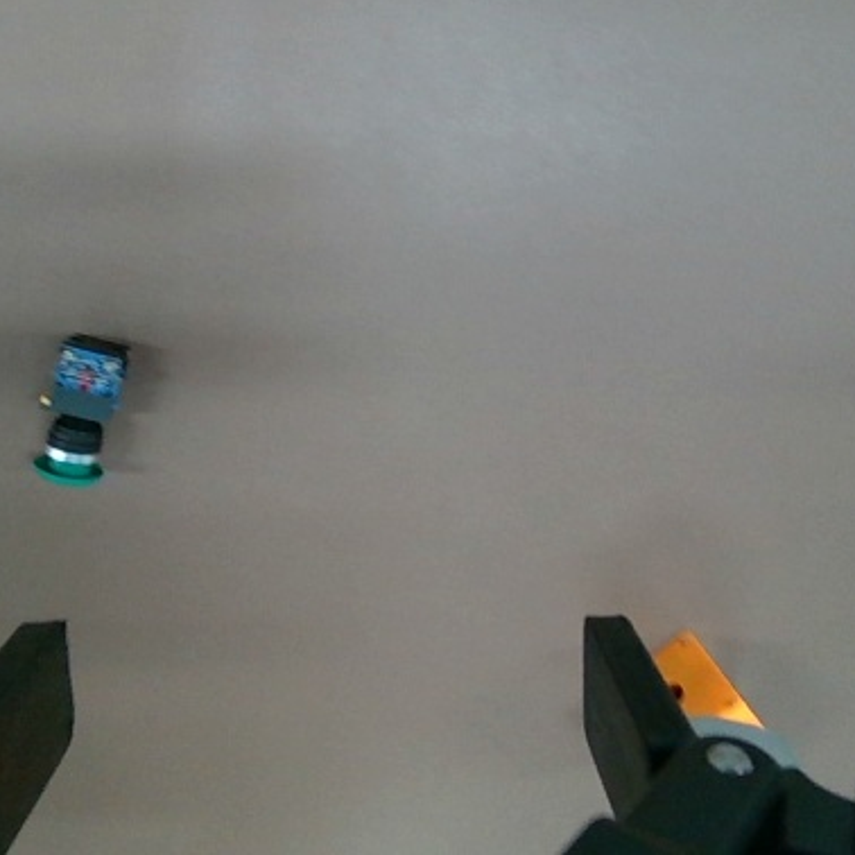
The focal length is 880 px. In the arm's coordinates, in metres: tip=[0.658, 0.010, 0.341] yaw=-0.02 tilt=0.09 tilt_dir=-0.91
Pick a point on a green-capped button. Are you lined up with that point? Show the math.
Green-capped button: pixel (80, 415)
Going straight down, the gripper lands at: (325, 309)
Offset right in the picture ≈ -0.134 m
Offset up in the picture ≈ -0.051 m
Picture right, in the arm's axes = (cos(yaw), sin(yaw)) = (cos(-0.02), sin(-0.02)) = (1.000, -0.020)
Picture up, in the arm's axes = (-sin(yaw), cos(yaw)) = (0.020, 1.000)
Move = offset right × picture right + offset up × picture up = -0.134 × (1.000, -0.020) + (-0.051) × (0.020, 1.000) = (-0.135, -0.048) m
Target = tip + move = (0.658, 0.010) + (-0.135, -0.048) = (0.523, -0.038) m
Length of the move = √((-0.135)² + (-0.048)²) = 0.143 m
Lined up (within 0.02 m)? 0.143 ≥ 0.02, so no
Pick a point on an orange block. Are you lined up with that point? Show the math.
Orange block: pixel (702, 681)
Going straight down, the gripper lands at: (325, 309)
Offset right in the picture ≈ 0.221 m
Offset up in the picture ≈ -0.226 m
Picture right, in the arm's axes = (cos(yaw), sin(yaw)) = (cos(-0.02), sin(-0.02)) = (1.000, -0.020)
Picture up, in the arm's axes = (-sin(yaw), cos(yaw)) = (0.020, 1.000)
Move = offset right × picture right + offset up × picture up = 0.221 × (1.000, -0.020) + (-0.226) × (0.020, 1.000) = (0.216, -0.230) m
Target = tip + move = (0.658, 0.010) + (0.216, -0.230) = (0.874, -0.220) m
Length of the move = √(0.216² + (-0.230)²) = 0.316 m
Lined up (within 0.02 m)? 0.316 ≥ 0.02, so no
